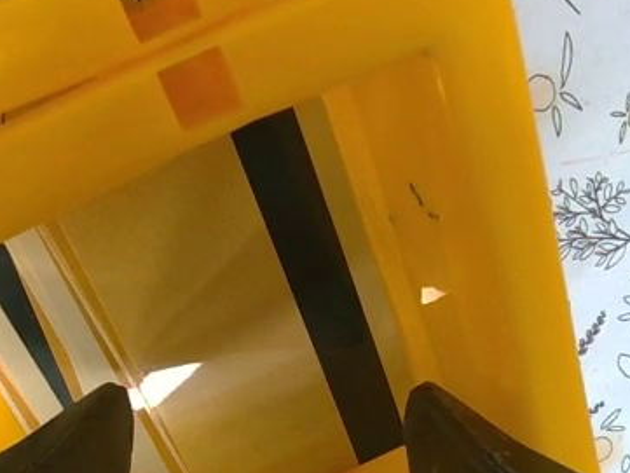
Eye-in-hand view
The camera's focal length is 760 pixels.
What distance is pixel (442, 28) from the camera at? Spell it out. three inches
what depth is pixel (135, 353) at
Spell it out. six inches
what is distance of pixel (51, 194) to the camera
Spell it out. three inches
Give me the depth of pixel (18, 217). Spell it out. three inches
